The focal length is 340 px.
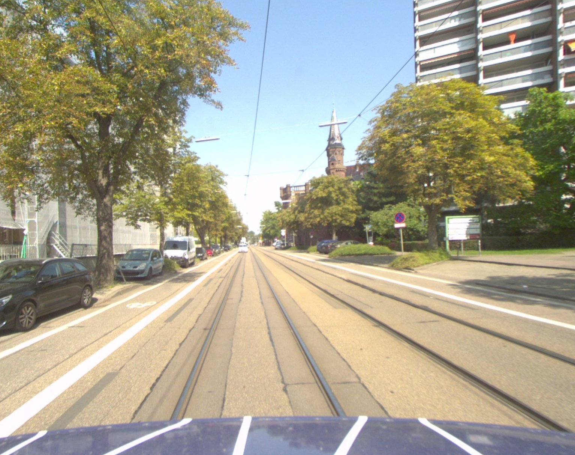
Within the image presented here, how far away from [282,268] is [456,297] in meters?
12.1

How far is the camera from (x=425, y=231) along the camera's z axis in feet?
121

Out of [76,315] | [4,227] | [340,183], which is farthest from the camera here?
[340,183]

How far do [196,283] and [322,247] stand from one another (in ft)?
85.5

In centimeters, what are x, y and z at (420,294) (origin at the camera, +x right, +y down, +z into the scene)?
(381, 199, 1048)

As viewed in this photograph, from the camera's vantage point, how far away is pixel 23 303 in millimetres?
6335

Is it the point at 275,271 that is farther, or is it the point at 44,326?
the point at 275,271

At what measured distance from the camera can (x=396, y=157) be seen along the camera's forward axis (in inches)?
871

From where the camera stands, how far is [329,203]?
4735 centimetres

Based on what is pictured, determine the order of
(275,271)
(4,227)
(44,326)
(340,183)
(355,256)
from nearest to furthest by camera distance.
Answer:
1. (44,326)
2. (275,271)
3. (4,227)
4. (355,256)
5. (340,183)

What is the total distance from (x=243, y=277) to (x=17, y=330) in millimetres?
10342

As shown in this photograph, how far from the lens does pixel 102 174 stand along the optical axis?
12303mm

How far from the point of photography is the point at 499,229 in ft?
104

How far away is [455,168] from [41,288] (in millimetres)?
18264

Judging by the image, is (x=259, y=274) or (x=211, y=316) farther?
(x=259, y=274)

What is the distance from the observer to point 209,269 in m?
22.4

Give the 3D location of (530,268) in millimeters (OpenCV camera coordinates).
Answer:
(10602, 1896, 16546)

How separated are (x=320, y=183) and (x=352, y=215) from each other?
6.05 m

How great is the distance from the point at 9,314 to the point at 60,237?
2727cm

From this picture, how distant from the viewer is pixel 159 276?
62.9 feet

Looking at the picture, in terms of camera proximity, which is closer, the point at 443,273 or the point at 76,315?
the point at 76,315

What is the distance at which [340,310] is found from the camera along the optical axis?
26.8 feet

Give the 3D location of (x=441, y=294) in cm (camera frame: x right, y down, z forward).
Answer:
(446, 200, 1064)
